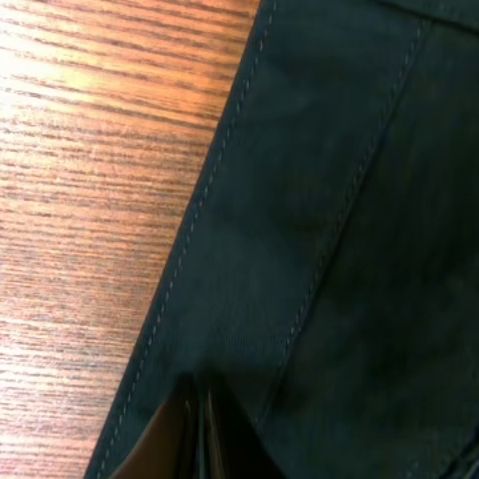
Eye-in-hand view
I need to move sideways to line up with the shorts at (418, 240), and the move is 5.6 cm right.
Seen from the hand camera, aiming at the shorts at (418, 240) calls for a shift up.
